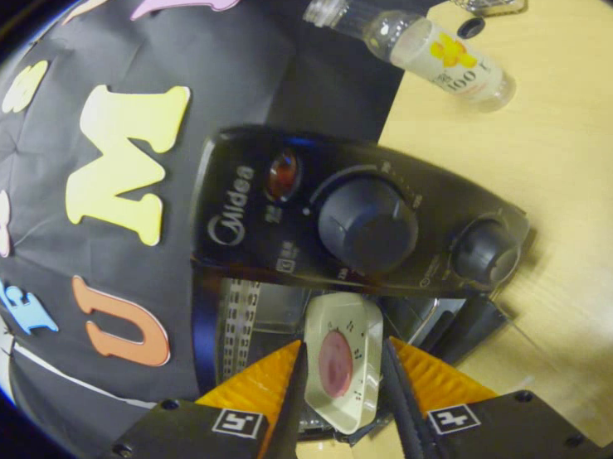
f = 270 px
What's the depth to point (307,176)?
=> 8.4 centimeters
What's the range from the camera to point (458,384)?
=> 7.8 centimeters
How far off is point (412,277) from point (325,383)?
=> 17.9 centimeters
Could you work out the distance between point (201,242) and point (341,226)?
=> 4.8 centimeters
